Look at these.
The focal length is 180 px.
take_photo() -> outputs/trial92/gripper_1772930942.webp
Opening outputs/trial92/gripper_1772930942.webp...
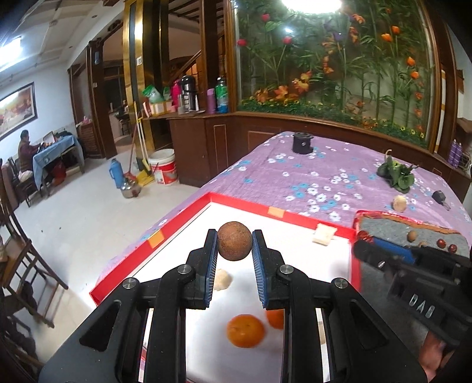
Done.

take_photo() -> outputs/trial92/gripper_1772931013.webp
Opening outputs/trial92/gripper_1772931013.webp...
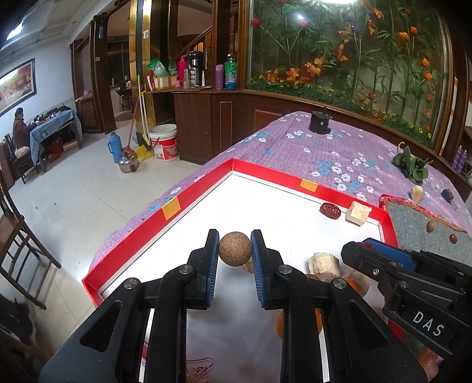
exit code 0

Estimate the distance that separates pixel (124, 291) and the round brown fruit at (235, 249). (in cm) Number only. 7.0
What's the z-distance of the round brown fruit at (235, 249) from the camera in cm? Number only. 10.9
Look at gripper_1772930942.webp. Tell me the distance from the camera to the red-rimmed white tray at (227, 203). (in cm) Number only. 31.9
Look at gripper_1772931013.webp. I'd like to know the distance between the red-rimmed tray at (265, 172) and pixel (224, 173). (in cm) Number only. 6.2
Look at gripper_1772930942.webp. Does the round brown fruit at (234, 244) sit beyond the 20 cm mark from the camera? No.
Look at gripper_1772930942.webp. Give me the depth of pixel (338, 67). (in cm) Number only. 95.1
